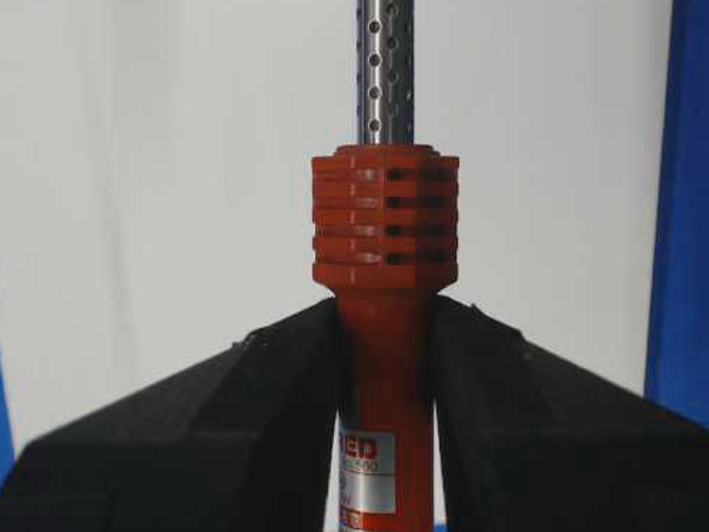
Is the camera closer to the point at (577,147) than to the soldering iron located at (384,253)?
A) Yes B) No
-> B
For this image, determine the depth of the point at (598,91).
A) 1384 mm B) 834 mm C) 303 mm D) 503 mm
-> C
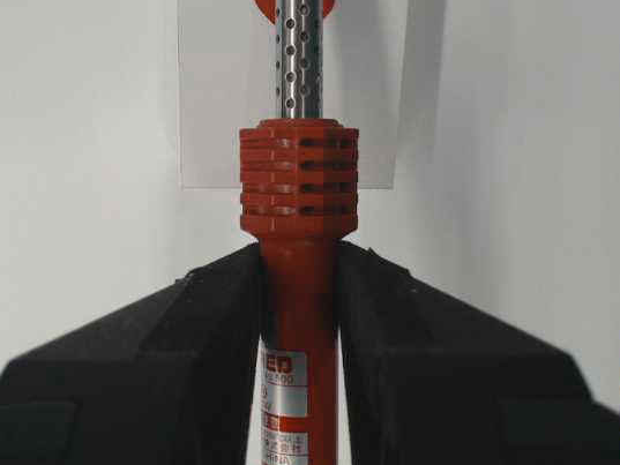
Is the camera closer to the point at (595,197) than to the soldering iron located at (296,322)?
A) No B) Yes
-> A
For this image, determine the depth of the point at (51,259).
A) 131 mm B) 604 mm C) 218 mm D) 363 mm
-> C
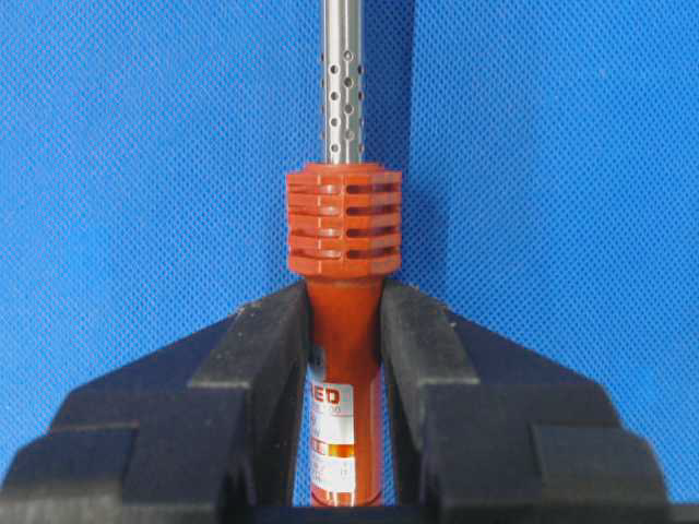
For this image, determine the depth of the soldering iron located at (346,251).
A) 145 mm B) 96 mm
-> A
